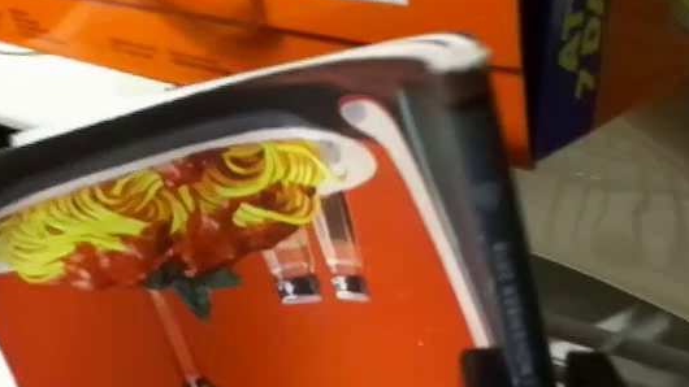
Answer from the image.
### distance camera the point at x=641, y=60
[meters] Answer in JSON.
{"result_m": 0.293}

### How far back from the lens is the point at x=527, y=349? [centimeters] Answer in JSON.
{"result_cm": 14.7}

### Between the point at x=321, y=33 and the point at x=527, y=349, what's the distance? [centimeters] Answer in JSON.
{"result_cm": 14.6}

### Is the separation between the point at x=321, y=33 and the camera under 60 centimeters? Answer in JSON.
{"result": true}

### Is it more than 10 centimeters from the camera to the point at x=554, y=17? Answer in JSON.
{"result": true}

